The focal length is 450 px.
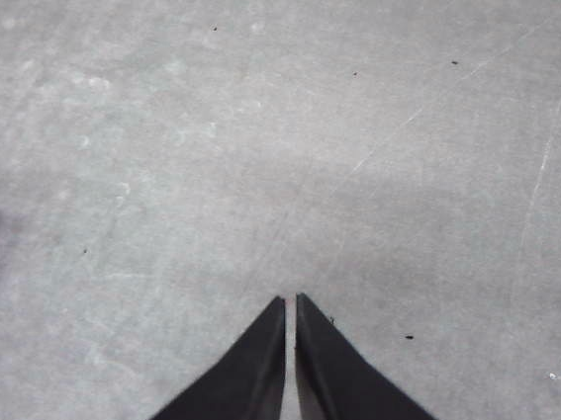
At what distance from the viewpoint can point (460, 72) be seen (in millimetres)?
391

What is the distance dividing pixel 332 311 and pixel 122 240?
17.1 cm

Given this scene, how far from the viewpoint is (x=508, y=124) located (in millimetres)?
367

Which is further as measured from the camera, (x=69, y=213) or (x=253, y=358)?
(x=69, y=213)

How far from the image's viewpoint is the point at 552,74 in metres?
0.38

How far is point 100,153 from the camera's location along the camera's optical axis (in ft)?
1.27

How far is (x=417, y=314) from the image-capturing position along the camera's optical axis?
31.1cm

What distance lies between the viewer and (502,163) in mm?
353

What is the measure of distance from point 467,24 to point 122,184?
34.3 centimetres

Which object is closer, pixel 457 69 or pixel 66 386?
pixel 66 386

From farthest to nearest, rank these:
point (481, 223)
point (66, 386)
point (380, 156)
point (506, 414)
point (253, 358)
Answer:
point (380, 156)
point (481, 223)
point (66, 386)
point (506, 414)
point (253, 358)

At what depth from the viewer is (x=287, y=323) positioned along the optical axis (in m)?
0.11

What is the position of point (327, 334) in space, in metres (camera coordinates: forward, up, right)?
(0.100, -0.028, 0.011)

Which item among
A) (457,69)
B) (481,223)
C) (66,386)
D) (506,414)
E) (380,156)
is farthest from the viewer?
(457,69)

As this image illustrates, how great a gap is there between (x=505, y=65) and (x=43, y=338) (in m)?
0.43

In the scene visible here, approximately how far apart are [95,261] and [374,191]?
0.729ft

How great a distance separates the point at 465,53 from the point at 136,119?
0.984 feet

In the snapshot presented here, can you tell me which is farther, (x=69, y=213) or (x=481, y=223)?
(x=69, y=213)

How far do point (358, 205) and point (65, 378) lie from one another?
0.24m

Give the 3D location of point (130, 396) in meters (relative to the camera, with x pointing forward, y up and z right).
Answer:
(0.305, -0.125, -0.100)

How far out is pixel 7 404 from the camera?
12.14 inches

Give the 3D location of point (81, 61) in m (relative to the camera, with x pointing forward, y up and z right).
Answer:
(0.431, 0.141, -0.189)

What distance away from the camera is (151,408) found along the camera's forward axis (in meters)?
0.30
